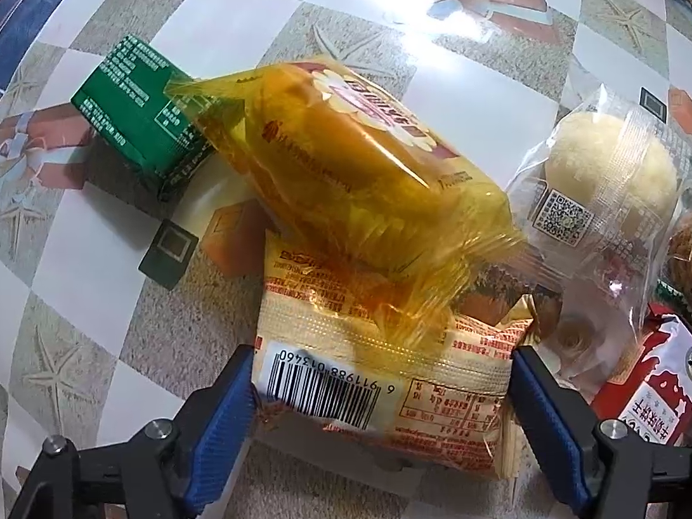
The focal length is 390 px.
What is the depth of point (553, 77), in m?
0.16
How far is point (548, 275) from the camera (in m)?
0.14
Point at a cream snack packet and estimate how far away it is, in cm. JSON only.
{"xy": [434, 401], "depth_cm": 10.6}
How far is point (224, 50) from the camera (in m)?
0.16
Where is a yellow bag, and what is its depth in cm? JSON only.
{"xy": [360, 183], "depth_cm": 9.8}
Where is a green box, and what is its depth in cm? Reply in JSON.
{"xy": [121, 98], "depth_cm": 12.4}
